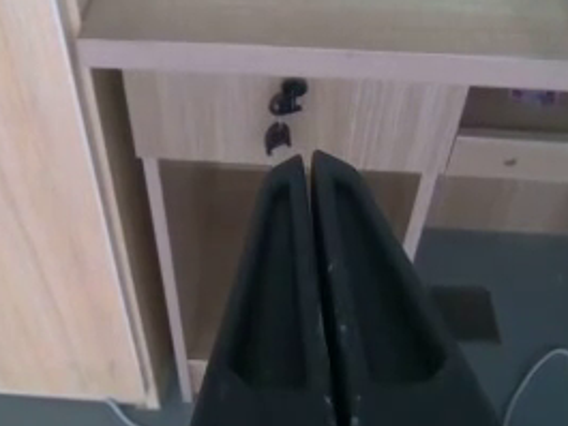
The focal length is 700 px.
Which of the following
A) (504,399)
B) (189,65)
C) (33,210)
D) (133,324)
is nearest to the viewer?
(189,65)

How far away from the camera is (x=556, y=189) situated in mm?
1113

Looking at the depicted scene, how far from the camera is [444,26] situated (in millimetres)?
531

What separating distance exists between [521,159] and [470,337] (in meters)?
0.52

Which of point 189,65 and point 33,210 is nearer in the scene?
point 189,65

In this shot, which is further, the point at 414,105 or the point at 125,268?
the point at 125,268

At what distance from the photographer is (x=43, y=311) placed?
0.74m

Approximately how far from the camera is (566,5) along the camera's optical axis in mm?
554

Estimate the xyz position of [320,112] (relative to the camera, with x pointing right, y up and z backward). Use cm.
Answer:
(2.6, 7.7, -56.1)

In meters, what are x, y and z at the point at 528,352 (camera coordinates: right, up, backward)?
(0.345, -0.202, -1.045)

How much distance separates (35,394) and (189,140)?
470 millimetres

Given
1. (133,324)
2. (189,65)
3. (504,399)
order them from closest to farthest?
(189,65), (133,324), (504,399)

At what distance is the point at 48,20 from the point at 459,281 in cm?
79.3

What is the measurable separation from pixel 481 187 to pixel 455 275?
0.14 metres

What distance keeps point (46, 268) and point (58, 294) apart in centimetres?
4.2

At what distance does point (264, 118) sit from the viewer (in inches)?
22.11

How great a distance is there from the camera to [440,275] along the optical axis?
1118 mm

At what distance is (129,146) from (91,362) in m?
0.31

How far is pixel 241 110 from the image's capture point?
55.7 cm

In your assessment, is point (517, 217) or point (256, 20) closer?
point (256, 20)

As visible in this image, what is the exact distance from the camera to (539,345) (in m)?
1.05

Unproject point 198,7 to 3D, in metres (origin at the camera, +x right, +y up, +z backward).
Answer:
(-0.065, 0.152, -0.529)

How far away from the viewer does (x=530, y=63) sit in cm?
51.1
